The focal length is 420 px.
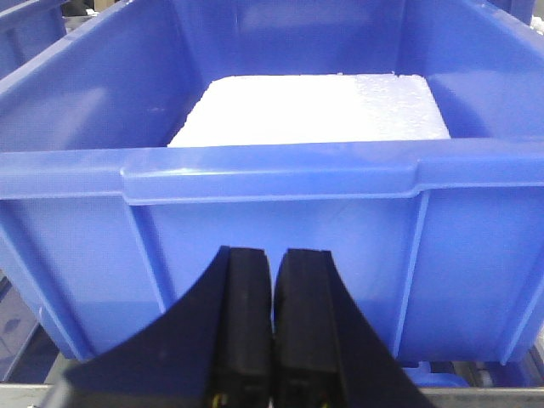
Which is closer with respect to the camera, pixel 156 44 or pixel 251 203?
pixel 251 203

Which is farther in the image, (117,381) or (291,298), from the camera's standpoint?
(291,298)

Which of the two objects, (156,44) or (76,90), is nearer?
(76,90)

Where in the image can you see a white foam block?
[314, 105]

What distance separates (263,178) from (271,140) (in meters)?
0.228

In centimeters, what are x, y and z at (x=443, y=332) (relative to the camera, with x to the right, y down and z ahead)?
(10.7, 8.7, 24.9)

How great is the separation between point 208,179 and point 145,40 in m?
0.362

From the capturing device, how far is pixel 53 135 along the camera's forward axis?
0.267 metres

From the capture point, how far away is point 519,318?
9.07 inches

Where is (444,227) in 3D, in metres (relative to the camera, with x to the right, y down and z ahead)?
(0.086, 0.020, 0.199)

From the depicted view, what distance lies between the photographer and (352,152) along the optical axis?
15.9 centimetres

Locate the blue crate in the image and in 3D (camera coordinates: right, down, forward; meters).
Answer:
(272, 178), at (0.004, -0.002, 0.152)

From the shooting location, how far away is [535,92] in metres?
0.250

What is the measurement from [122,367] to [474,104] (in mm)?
348

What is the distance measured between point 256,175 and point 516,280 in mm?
151

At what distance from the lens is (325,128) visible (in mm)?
393

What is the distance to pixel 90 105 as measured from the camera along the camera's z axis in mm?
339

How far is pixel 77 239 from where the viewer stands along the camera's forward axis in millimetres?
216

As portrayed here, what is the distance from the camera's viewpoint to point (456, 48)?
1.258 feet
